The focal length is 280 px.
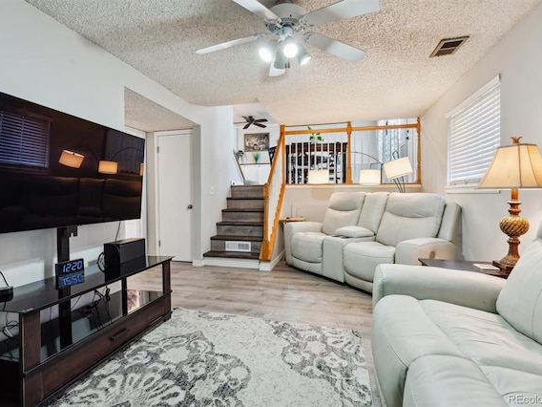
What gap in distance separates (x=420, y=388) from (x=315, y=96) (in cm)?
352

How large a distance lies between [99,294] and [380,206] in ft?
11.2

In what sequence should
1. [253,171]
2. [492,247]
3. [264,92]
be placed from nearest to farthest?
1. [492,247]
2. [264,92]
3. [253,171]

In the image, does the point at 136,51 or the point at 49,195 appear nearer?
the point at 49,195

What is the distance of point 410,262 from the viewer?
104 inches

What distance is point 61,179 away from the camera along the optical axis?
1.76 meters

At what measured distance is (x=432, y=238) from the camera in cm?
300

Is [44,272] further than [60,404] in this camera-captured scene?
Yes

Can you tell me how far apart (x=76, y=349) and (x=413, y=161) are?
523cm

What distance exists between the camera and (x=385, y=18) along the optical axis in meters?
2.10

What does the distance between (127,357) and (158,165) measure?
331cm

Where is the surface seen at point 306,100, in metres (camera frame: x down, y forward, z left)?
(-1.42, 3.94, -0.49)

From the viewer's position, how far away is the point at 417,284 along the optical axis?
1622 mm

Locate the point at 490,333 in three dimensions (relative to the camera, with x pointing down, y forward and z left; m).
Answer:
(0.54, 1.20, -0.91)

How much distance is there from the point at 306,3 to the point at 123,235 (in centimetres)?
257

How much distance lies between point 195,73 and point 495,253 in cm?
330

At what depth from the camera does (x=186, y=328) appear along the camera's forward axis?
223 cm

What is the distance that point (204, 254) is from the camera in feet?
14.2

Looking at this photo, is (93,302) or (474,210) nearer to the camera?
(93,302)

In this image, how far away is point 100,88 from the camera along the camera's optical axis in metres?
2.46

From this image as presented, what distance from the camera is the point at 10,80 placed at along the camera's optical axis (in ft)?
5.79

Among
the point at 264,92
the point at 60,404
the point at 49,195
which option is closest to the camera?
the point at 60,404

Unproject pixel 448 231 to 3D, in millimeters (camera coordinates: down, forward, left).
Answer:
(295, 3014, -1863)
